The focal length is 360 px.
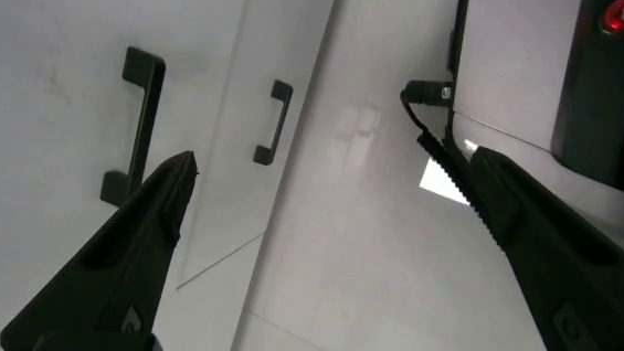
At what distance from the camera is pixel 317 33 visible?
0.401 meters

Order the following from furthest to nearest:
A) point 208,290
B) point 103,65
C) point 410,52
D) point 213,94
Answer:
point 410,52, point 208,290, point 213,94, point 103,65

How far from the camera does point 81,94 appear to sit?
0.187m

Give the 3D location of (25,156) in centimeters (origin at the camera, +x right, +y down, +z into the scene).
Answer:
(-13.8, -0.9, 17.3)

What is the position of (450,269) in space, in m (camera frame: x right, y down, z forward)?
(0.224, 0.153, 0.578)

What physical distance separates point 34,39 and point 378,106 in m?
0.479

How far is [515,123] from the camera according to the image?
36.8 cm

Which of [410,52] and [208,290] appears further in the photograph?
[410,52]

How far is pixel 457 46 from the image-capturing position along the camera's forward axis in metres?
0.365

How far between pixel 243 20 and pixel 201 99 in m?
0.072

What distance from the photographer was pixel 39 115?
0.567 feet

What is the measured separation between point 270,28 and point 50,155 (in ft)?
0.668

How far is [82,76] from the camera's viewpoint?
0.185 meters

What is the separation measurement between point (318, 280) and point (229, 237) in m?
0.320

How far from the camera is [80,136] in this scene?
19.4 cm

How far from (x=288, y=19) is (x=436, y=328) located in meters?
0.533

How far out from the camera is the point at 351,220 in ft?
2.026

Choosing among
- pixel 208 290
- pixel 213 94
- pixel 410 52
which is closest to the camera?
pixel 213 94

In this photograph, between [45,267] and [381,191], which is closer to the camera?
[45,267]

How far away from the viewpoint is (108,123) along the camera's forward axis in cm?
20.7

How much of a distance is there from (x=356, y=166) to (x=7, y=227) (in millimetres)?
483

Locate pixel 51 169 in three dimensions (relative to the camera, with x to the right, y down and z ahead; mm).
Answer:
(-135, -3, 186)

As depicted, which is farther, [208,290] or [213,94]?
[208,290]
